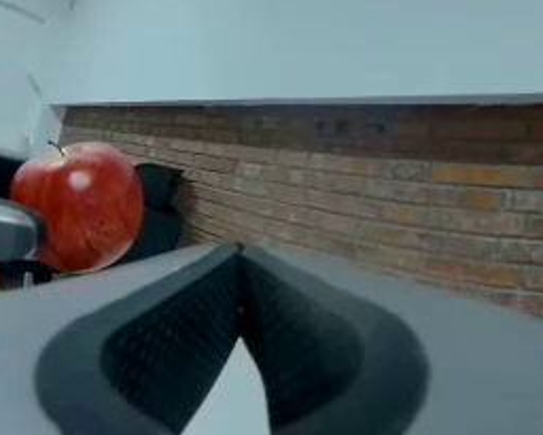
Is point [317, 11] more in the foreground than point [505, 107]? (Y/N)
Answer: N.
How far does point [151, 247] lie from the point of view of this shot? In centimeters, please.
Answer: Approx. 116.8 cm.
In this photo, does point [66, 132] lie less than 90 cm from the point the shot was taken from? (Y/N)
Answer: N.
